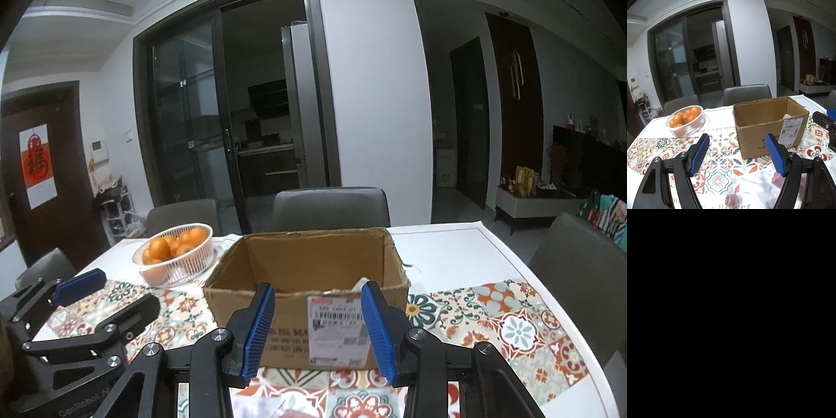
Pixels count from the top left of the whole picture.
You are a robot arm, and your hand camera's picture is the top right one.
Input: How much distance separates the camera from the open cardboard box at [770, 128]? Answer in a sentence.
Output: I'd say 9.6 inches.
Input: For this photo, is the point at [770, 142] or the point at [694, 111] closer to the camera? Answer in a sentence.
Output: The point at [770, 142] is nearer.
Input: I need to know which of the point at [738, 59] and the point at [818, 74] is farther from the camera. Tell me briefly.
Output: Farther: the point at [818, 74]
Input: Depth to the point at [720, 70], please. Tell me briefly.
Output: 64.7 inches from the camera.
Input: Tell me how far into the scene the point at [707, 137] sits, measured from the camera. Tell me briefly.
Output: Approximately 4.4 inches.
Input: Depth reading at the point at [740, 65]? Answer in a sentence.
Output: It's 53.4 inches away.
